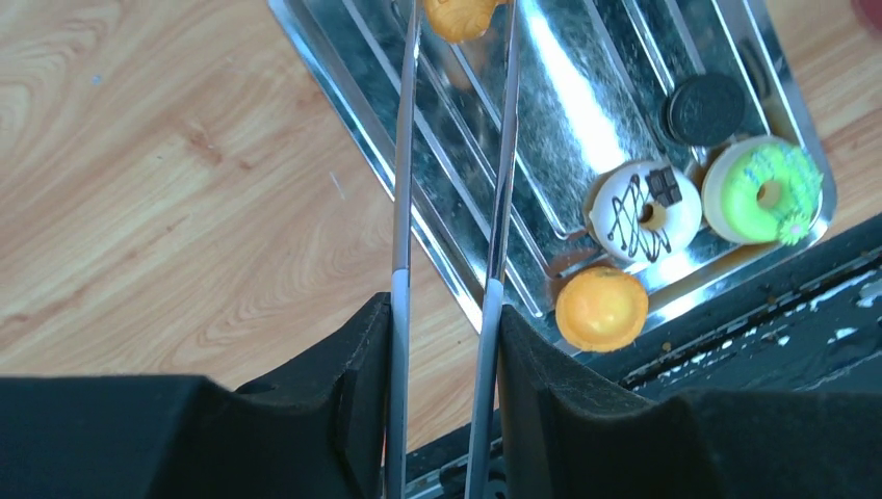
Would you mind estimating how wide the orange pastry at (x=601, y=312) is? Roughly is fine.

6 cm.

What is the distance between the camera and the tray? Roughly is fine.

29 cm.

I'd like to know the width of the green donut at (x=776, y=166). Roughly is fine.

6 cm.

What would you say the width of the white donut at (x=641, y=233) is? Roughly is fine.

7 cm.

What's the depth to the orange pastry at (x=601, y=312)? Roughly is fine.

30 cm.

